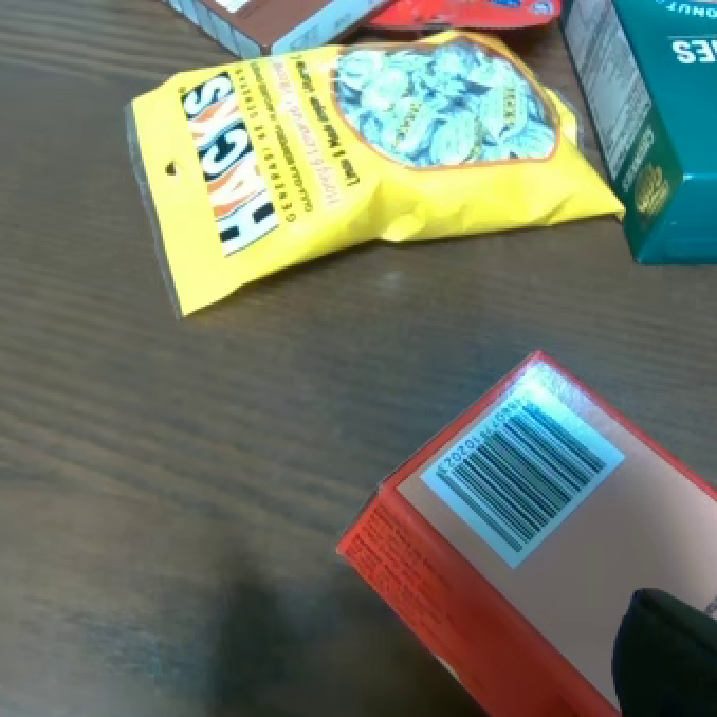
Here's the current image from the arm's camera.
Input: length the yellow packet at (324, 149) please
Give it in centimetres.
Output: About 16.2 centimetres.
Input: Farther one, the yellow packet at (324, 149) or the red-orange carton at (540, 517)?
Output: The yellow packet sits farther back.
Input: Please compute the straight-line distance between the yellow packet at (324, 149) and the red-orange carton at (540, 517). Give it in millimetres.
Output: 147 millimetres or so.
